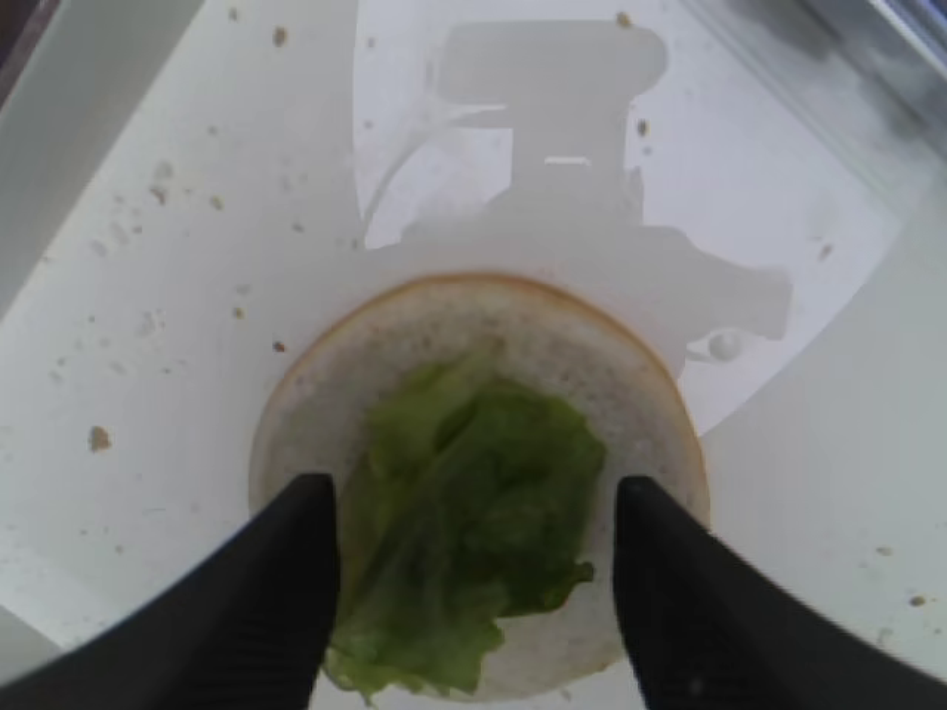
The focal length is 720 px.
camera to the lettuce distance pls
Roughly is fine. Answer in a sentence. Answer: The distance between the lens and the lettuce is 128 mm.
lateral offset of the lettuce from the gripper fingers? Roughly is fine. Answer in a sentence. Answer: Lining my fingers up with the lettuce takes a sideways move of 2 mm left.
